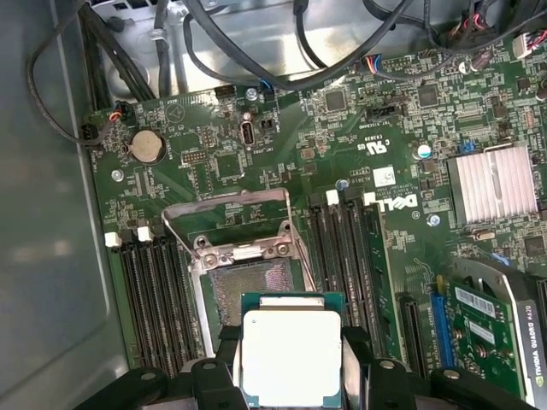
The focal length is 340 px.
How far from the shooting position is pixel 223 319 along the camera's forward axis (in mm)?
219

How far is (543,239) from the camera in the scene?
0.216 meters

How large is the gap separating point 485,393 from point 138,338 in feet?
0.649

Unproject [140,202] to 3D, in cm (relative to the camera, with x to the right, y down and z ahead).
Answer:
(-8.7, -0.5, 22.1)

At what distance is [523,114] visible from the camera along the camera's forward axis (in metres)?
0.214

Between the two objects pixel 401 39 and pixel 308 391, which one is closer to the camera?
pixel 308 391

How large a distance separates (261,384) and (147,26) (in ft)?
0.785

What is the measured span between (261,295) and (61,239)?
119 mm

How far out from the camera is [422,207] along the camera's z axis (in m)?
0.218

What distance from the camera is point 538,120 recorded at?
215 millimetres

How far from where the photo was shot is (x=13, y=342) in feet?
0.465

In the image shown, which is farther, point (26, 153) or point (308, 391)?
point (26, 153)

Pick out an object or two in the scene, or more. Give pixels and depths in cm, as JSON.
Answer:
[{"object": "cpu", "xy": [290, 354], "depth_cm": 14.2}, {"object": "open socket", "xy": [253, 283], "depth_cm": 21.7}]

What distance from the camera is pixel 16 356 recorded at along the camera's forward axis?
14.3 cm

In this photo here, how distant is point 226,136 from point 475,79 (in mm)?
165

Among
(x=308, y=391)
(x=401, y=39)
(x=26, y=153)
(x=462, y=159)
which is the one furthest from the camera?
(x=401, y=39)

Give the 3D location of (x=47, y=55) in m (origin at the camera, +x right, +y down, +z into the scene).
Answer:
(-0.133, -0.090, 0.196)

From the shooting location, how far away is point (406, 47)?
227 millimetres
